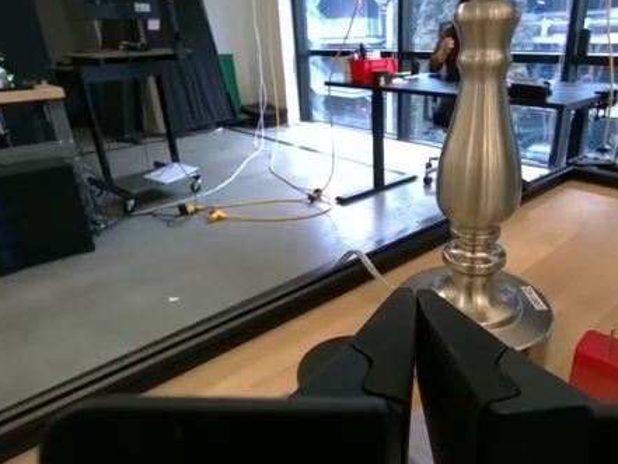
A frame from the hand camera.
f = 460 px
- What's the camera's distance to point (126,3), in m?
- Approximately 2.872 metres
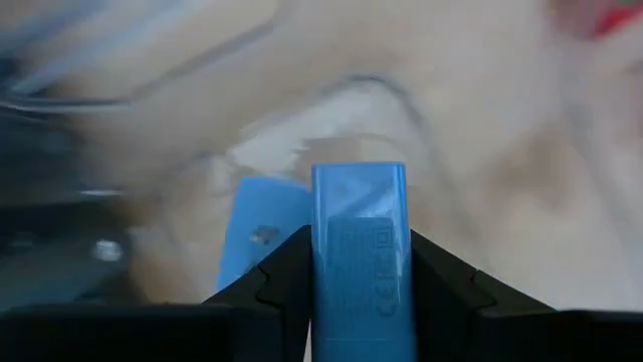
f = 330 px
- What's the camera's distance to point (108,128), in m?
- Approximately 0.169 metres
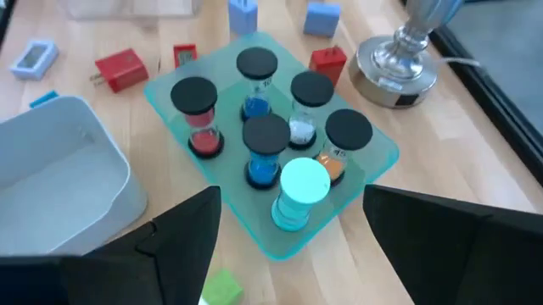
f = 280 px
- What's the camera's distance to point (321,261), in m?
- Approximately 0.304 metres
